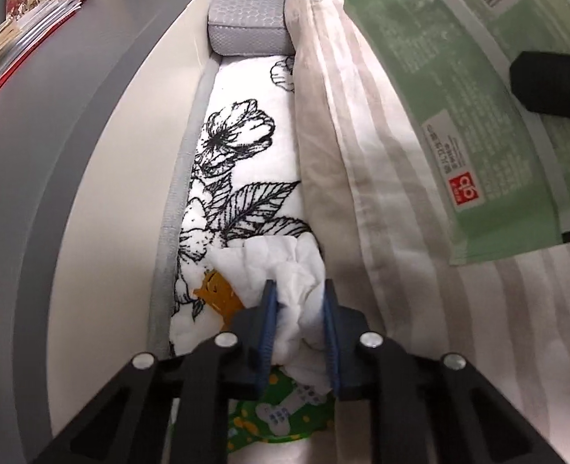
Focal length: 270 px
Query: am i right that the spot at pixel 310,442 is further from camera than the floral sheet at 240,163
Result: nope
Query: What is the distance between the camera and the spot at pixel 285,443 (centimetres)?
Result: 11.3 cm
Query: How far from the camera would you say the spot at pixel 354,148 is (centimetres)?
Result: 15.4 cm
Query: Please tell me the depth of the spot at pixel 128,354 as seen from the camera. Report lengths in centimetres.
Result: 11.4 cm
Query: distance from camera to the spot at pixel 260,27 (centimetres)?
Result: 22.9 cm
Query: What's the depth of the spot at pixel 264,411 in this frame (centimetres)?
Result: 11.3 cm
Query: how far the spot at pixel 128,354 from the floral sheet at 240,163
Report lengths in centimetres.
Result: 14.2 cm
